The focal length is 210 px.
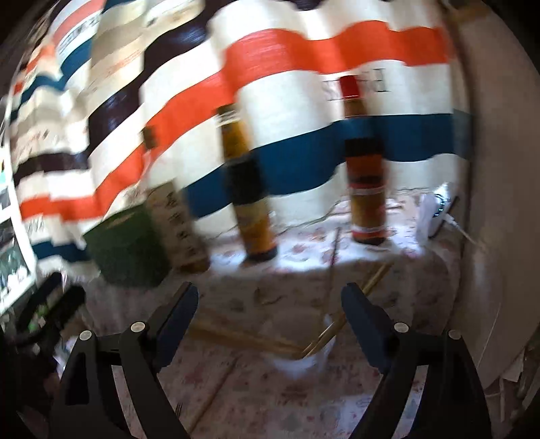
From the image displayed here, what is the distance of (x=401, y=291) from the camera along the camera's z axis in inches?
10.93

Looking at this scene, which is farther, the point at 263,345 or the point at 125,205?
the point at 125,205

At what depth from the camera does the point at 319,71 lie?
223 mm

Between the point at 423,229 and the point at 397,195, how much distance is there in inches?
2.84

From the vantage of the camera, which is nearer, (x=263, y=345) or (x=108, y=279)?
(x=263, y=345)

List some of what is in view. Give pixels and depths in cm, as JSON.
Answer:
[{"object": "white plug", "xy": [438, 212], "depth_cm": 25.1}, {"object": "white cup", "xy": [303, 362], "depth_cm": 19.9}]

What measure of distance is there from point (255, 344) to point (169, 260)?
24.5 centimetres

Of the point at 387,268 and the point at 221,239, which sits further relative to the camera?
the point at 221,239

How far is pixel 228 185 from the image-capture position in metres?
0.294

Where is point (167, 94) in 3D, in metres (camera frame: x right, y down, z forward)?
(-0.162, -0.211, 0.249)

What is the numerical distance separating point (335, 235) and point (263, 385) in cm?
28.1

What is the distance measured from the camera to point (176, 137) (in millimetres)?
284

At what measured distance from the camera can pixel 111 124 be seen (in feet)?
0.893

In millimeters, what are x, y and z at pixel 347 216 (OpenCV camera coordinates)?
(145, -22, 370)

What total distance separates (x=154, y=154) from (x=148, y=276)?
0.204 m

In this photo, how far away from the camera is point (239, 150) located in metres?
0.270

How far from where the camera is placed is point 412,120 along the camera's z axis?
0.645ft

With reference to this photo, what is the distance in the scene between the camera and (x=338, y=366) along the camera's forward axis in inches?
10.33
